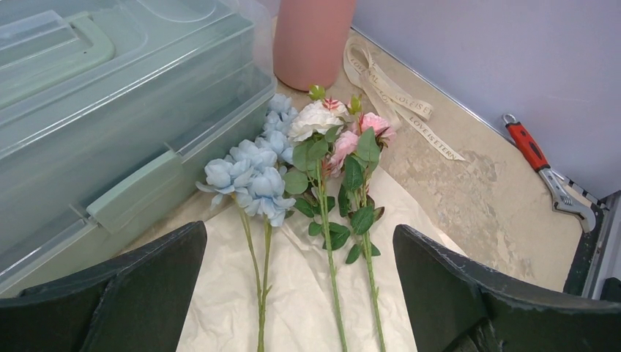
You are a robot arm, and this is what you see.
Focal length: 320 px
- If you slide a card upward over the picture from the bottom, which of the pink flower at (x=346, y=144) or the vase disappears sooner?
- The pink flower
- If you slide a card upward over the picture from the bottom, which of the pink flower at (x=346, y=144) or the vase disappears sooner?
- The pink flower
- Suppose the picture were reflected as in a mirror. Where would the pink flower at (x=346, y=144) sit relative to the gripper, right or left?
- Left
